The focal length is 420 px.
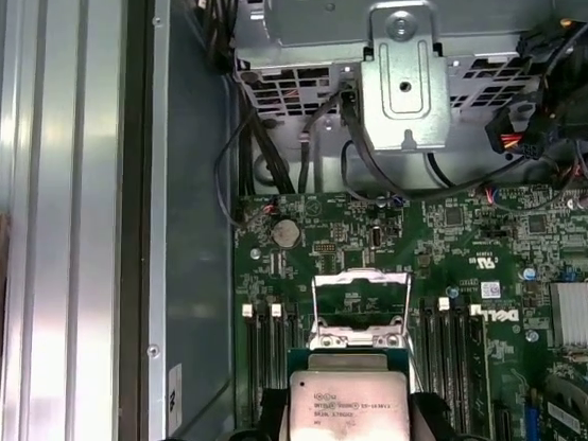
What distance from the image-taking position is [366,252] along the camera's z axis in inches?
12.10

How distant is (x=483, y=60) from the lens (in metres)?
0.240

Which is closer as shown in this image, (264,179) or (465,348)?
(465,348)

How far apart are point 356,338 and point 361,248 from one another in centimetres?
6.4

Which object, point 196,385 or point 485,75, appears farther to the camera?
point 485,75

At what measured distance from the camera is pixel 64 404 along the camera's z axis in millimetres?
345

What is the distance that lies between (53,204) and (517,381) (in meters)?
0.390

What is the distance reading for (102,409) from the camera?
34.3 centimetres

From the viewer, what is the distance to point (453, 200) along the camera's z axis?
11.99 inches

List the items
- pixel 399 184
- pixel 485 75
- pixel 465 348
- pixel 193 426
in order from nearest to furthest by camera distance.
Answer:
pixel 193 426 < pixel 485 75 < pixel 465 348 < pixel 399 184

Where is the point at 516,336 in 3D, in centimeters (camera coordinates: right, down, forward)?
(15.6, 8.2, 29.1)

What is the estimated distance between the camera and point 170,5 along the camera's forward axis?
7.15 inches

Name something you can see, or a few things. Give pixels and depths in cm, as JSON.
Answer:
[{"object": "metal drive cage", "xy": [402, 82], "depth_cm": 23.3}, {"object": "cpu cover", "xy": [359, 276], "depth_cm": 26.0}]

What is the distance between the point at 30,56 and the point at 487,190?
40.4 centimetres

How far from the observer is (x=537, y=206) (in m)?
0.291

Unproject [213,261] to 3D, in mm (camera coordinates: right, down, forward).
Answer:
(-52, 26, 274)

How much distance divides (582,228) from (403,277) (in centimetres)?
14.5

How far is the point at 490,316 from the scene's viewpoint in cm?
29.5
